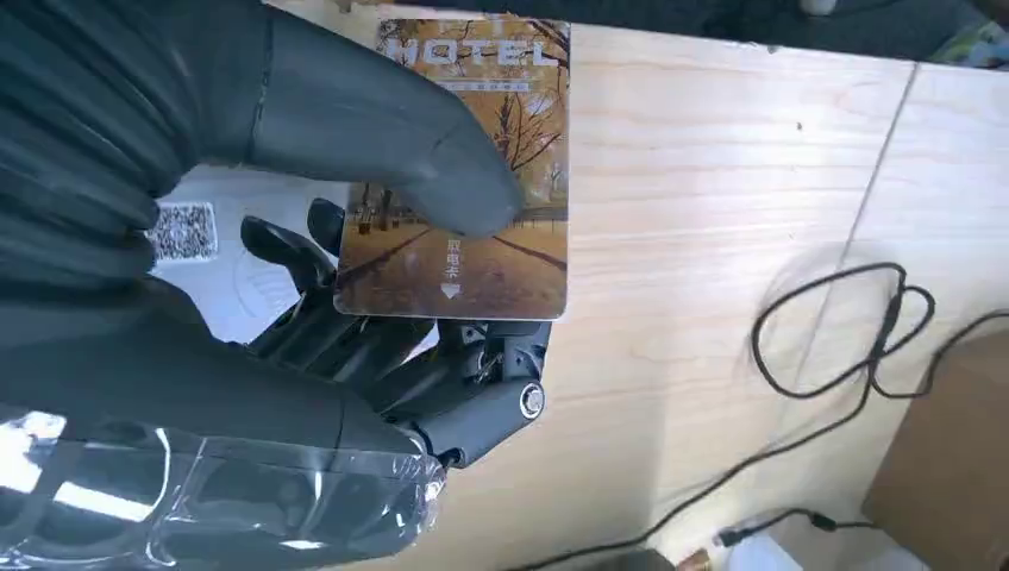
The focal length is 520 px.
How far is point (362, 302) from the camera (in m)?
0.122
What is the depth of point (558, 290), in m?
0.120
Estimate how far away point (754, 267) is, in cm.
34.1
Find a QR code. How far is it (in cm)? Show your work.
Pixel: (185, 233)
Edge pixels: (181, 204), (182, 259)
Apparent span = sqrt((182 - 181)^2 + (259 - 204)^2) = 55 px
True span ≈ 2.6 cm
Depth = focal length * true span / apparent span = 520 * 2.6 / 55 = 24.6 cm
